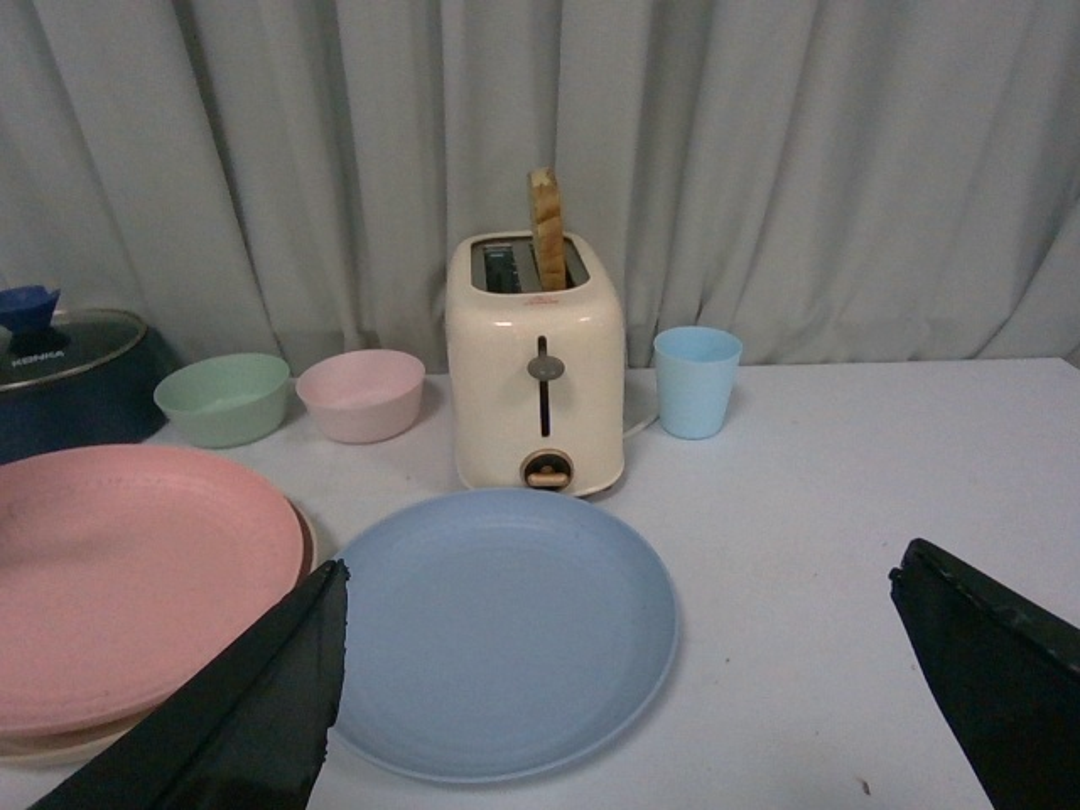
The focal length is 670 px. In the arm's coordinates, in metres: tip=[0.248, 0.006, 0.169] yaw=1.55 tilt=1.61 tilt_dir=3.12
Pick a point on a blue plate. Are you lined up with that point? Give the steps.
Blue plate: at (512, 633)
Spot straight below the gripper: below the picture
Error right in the picture ≈ -0.034 m
Error up in the picture ≈ 0.228 m
Picture right, in the arm's axes = (cos(yaw), sin(yaw)) = (cos(1.55), sin(1.55)) = (0.021, 1.000)
Picture up, in the arm's axes = (-sin(yaw), cos(yaw)) = (-1.000, 0.021)
Move = error right × picture right + error up × picture up = -0.034 × (0.021, 1.000) + 0.228 × (-1.000, 0.021) = (-0.229, -0.029) m
New position = tip + move = (0.248, 0.006) + (-0.229, -0.029) = (0.019, -0.023) m
Distance to move = √((-0.229)² + (-0.029)²) = 0.231 m
Lined up (within 0.02 m)? 0.231 ≥ 0.02, so no
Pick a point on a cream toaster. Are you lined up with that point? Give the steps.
Cream toaster: at (537, 355)
Spot straight below the gripper: below the picture
Error right in the picture ≈ -0.014 m
Error up in the picture ≈ 0.341 m
Picture right, in the arm's axes = (cos(yaw), sin(yaw)) = (cos(1.55), sin(1.55)) = (0.021, 1.000)
Picture up, in the arm's axes = (-sin(yaw), cos(yaw)) = (-1.000, 0.021)
Move = error right × picture right + error up × picture up = -0.014 × (0.021, 1.000) + 0.341 × (-1.000, 0.021) = (-0.341, -0.007) m
New position = tip + move = (0.248, 0.006) + (-0.341, -0.007) = (-0.093, -0.001) m
Distance to move = √((-0.341)² + (-0.007)²) = 0.341 m
Lined up (within 0.02 m)? 0.341 ≥ 0.02, so no
